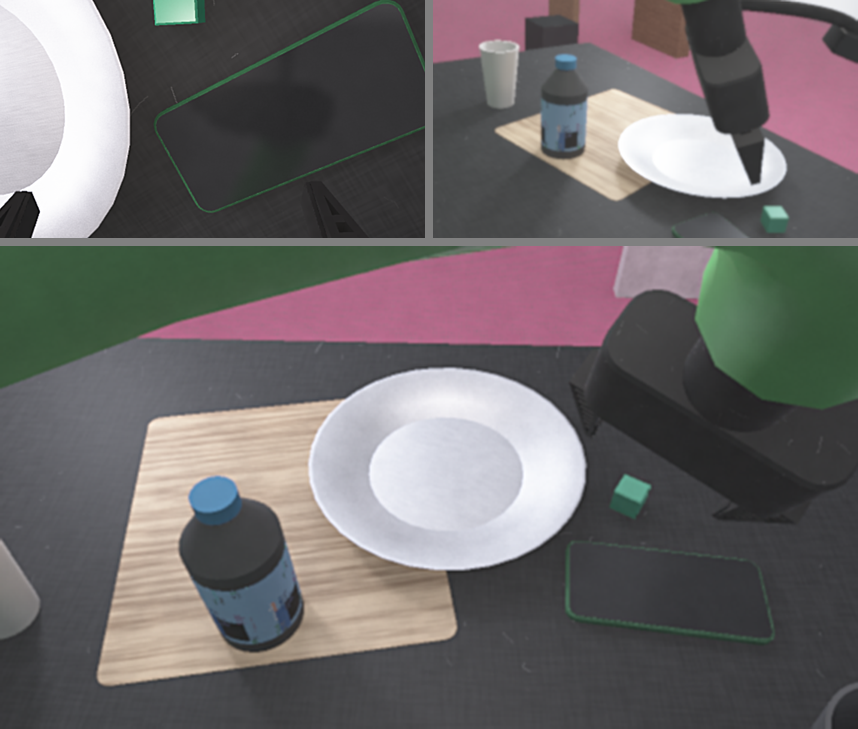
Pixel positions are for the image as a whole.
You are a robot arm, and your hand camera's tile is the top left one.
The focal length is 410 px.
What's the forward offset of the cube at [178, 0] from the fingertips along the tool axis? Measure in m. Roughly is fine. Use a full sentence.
Counting only the direction the gripper points, the cube at [178, 0] is ahead of the jaw tips by 0.12 meters.
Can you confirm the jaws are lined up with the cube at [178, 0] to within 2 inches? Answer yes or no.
yes
